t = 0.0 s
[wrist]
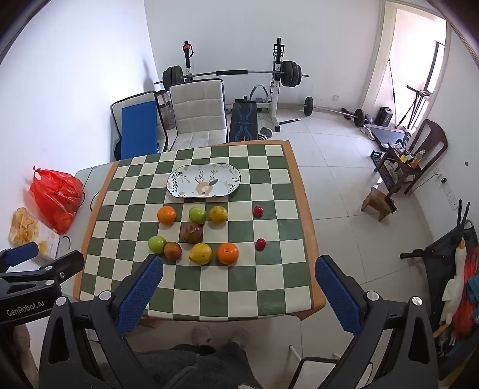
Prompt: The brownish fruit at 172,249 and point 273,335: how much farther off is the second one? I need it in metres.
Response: 0.465 metres

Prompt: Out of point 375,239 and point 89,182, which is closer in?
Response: point 89,182

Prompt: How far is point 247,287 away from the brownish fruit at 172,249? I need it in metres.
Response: 0.241 metres

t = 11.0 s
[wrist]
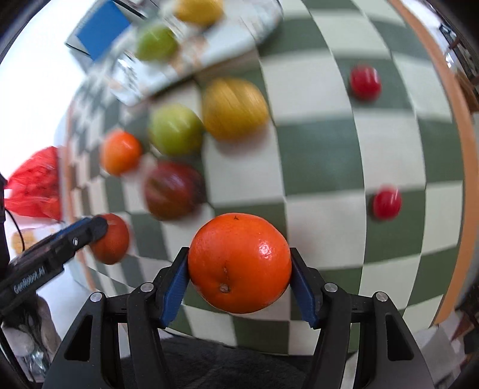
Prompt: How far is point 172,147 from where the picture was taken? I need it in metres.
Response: 0.172 metres

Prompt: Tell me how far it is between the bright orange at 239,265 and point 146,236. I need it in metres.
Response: 0.224 metres

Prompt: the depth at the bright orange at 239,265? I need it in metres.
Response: 0.082 metres

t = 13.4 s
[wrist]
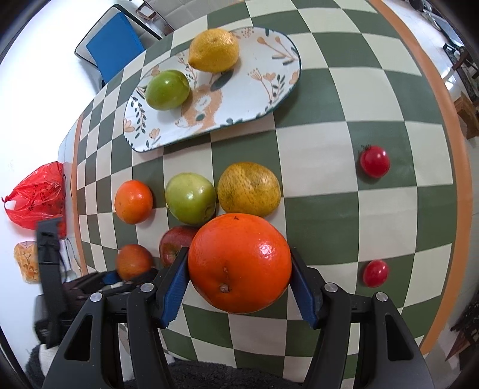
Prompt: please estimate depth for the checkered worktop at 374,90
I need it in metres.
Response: 0.140 metres

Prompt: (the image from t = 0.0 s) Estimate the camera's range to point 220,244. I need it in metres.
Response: 0.557 metres

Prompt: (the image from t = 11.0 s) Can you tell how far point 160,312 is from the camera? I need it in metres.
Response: 0.061 metres

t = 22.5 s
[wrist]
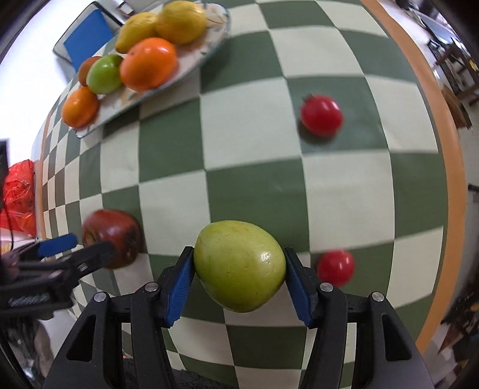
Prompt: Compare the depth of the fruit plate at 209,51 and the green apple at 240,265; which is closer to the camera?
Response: the green apple

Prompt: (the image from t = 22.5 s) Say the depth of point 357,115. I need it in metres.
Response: 0.115 metres

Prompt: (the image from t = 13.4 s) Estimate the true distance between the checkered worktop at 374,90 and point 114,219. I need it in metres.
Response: 0.467 metres

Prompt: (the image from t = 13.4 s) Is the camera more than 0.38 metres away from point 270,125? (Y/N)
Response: N

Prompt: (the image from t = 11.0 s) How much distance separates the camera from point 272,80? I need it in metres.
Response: 0.160 metres

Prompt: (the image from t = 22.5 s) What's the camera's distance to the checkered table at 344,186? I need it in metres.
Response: 0.122 metres

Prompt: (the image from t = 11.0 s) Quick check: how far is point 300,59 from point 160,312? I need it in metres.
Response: 0.237 metres

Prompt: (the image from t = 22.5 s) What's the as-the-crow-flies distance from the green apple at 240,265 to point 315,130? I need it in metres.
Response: 0.105 metres

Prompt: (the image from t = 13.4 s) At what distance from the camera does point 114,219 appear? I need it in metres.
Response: 0.306 metres

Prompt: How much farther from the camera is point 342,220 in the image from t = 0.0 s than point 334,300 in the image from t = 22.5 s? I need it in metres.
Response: 1.329 metres

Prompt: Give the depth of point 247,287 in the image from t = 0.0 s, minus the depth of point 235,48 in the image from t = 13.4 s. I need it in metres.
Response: 0.324 metres

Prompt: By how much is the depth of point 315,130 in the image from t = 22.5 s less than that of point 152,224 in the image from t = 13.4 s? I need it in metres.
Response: 0.142 metres

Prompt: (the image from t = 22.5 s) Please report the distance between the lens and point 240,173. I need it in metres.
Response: 0.143 metres

